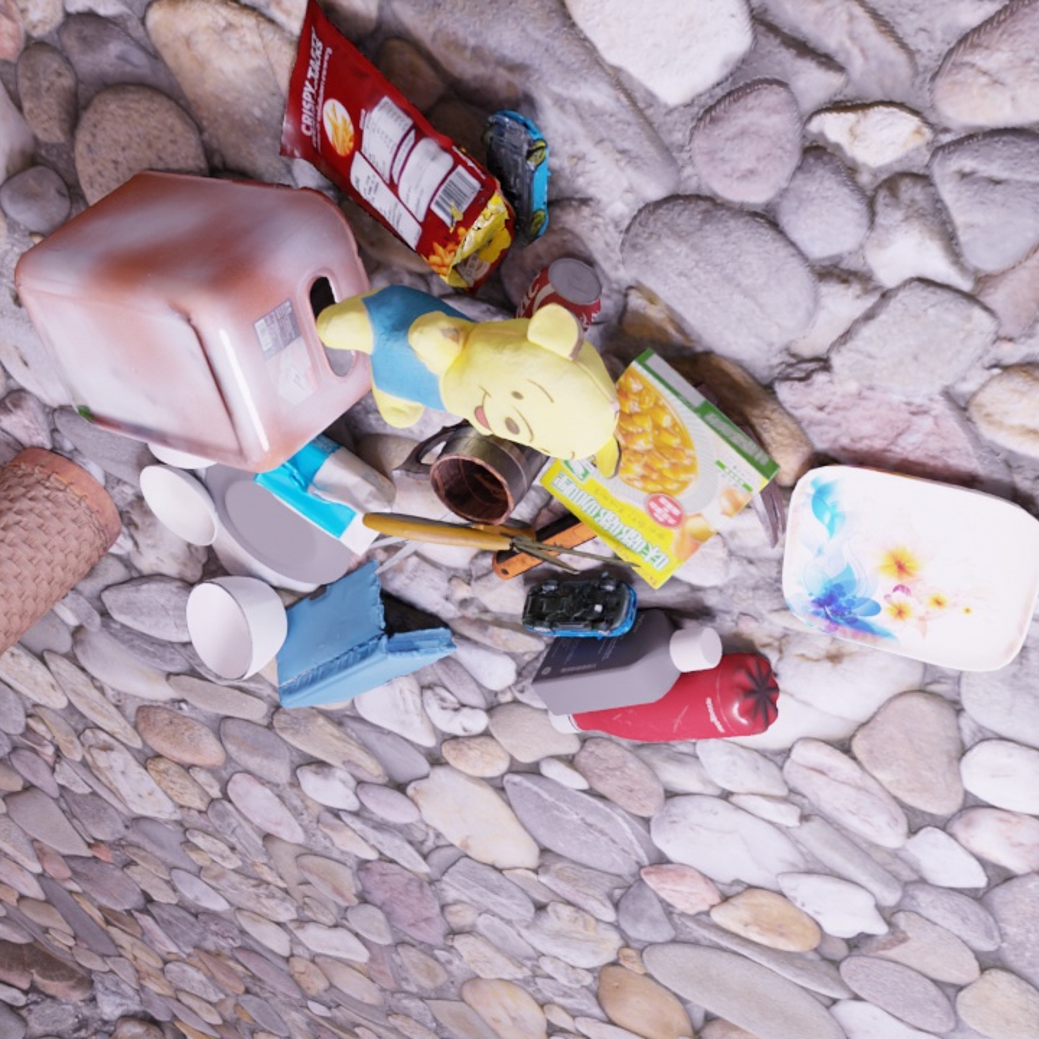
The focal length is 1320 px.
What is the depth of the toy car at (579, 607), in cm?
120.6
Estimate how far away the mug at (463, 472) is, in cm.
107.8
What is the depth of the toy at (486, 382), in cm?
95.7
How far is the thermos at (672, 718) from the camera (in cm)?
123.3
